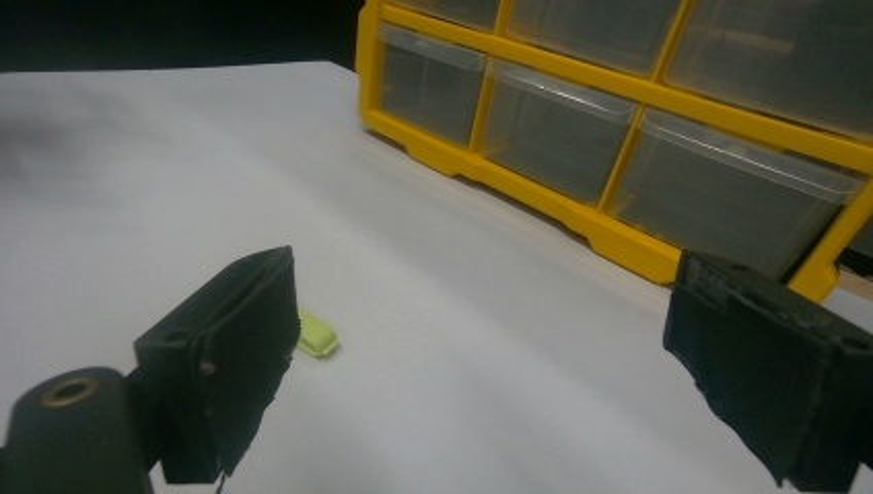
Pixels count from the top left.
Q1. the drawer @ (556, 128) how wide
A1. Something like 4.1 in.

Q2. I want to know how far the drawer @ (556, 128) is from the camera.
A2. Looks like 13.0 in.

